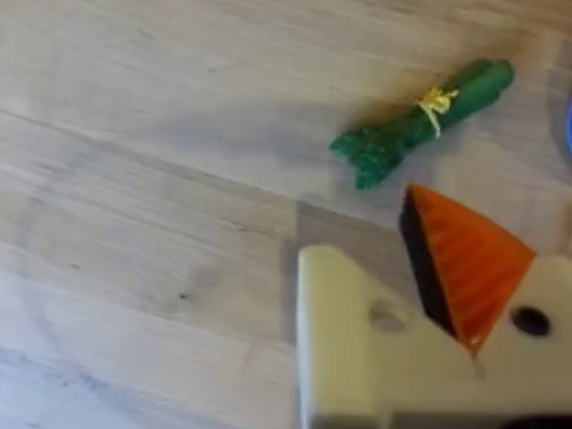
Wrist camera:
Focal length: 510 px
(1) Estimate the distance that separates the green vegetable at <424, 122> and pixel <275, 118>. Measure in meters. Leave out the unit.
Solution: 0.089
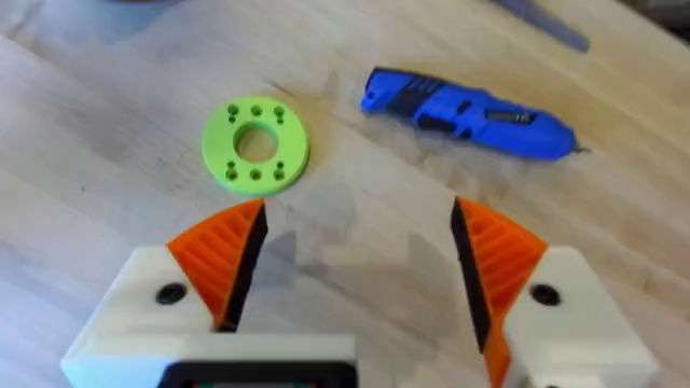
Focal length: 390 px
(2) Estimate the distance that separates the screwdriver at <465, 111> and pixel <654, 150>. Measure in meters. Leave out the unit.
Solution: 0.241
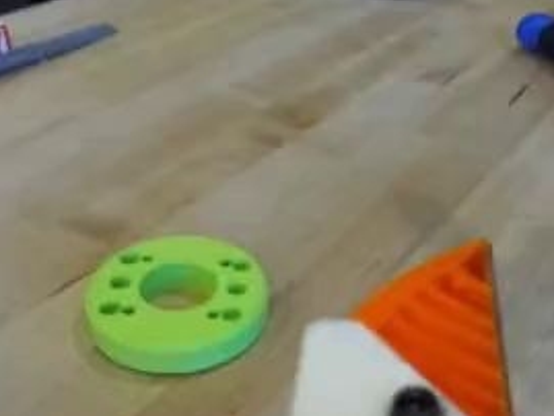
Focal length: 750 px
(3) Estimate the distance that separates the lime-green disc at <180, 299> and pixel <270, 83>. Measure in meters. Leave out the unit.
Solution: 0.271
